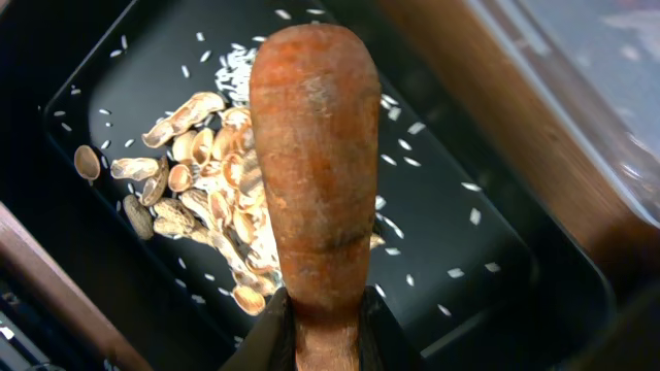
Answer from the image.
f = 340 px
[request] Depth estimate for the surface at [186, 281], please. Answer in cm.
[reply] 19.9 cm
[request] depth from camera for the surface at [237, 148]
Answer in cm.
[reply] 17.6 cm
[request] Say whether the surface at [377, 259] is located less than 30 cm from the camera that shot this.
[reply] Yes
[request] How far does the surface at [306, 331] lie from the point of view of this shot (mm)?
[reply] 86 mm
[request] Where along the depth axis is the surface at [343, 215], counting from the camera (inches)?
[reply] 2.8 in
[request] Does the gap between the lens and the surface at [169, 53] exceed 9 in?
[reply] No
